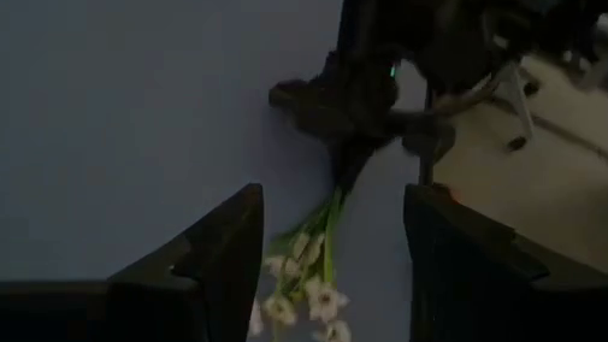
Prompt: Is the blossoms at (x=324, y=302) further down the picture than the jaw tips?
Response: yes

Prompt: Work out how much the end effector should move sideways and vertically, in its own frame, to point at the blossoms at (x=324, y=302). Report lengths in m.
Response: 0.010 metres to the right, 0.208 metres down

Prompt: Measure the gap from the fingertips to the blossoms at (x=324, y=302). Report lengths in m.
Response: 0.278 metres

